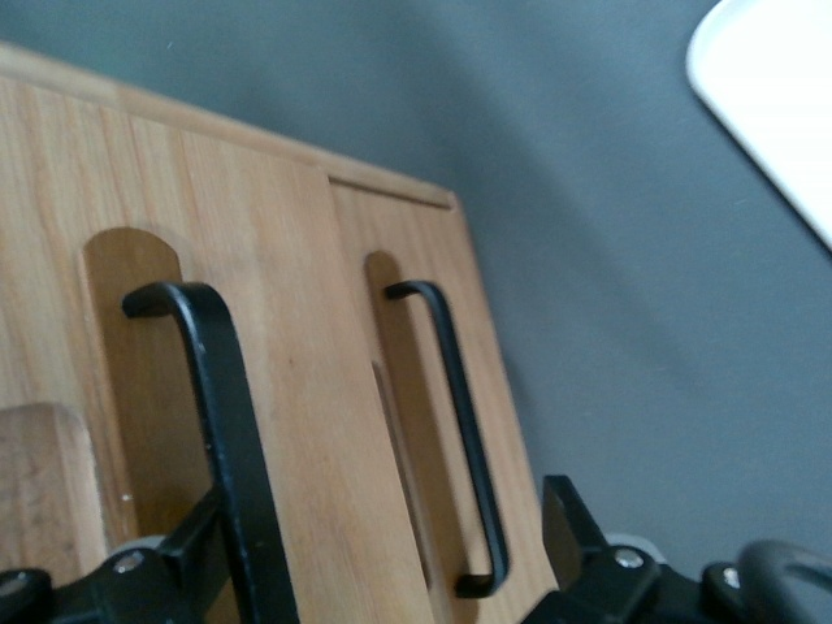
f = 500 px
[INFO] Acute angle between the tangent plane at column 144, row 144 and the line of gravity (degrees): 4 deg
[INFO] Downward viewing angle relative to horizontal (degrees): 58 deg
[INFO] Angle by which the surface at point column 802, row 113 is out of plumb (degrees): 89 deg
